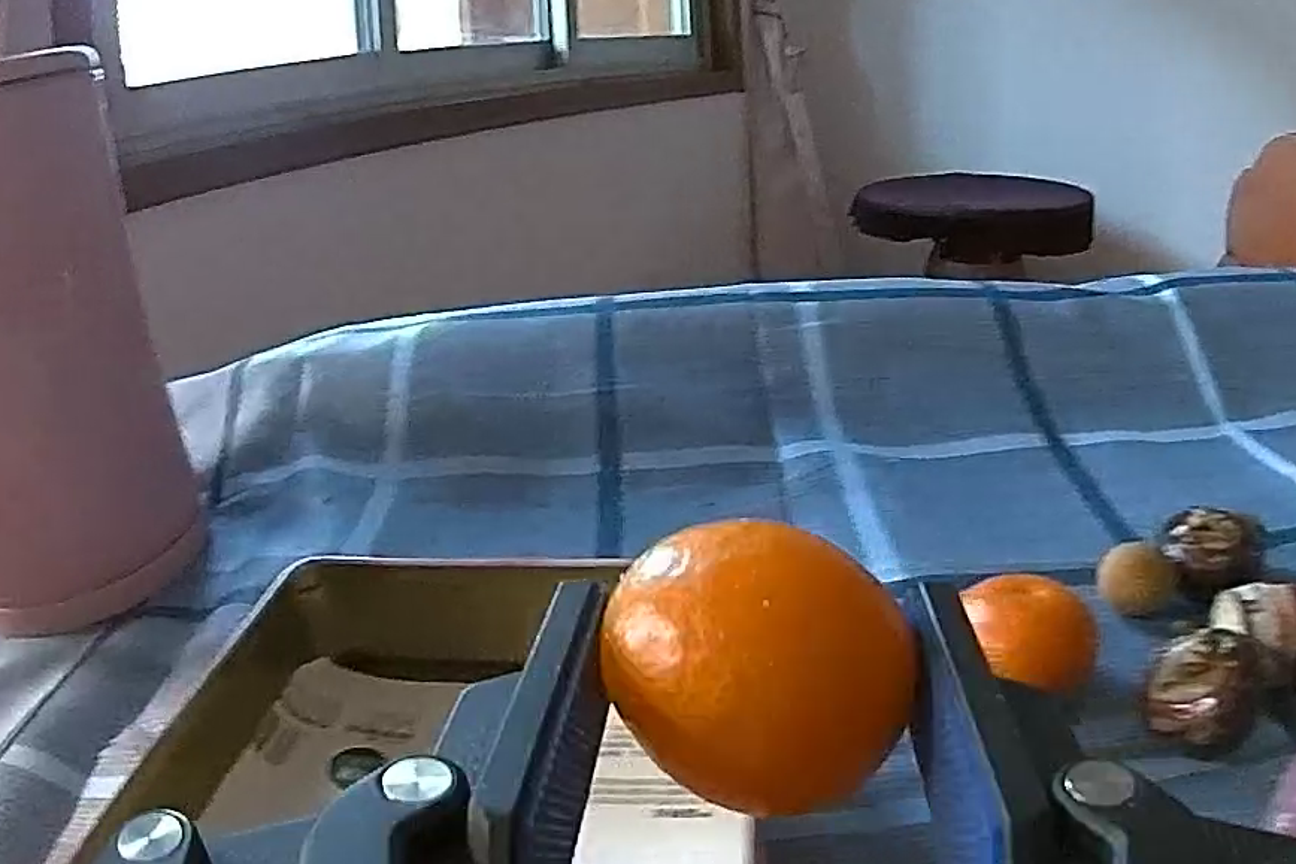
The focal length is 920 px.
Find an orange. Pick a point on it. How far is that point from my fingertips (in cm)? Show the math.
Where the fingertips would meet: pixel (745, 608), depth ~ 13.1 cm
Orange: pixel (759, 663), depth ~ 9.6 cm
Forward = object depth - fingertip depth = 9.6 - 13.1 = -3.5 cm
Right of the fingertips ~ 0.2 cm
Down from the fingertips ~ -0.3 cm
Straight-line distance = sqrt(forward**2 + right**2 + down**2) = sqrt((-3.5)**2 + 0.2**2 + (-0.3)**2) = 3.5 cm
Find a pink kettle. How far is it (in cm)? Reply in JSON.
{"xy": [47, 482], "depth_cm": 28.5}
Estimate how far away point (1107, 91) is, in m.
2.37
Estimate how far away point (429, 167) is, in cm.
146.7
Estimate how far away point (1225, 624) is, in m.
0.25
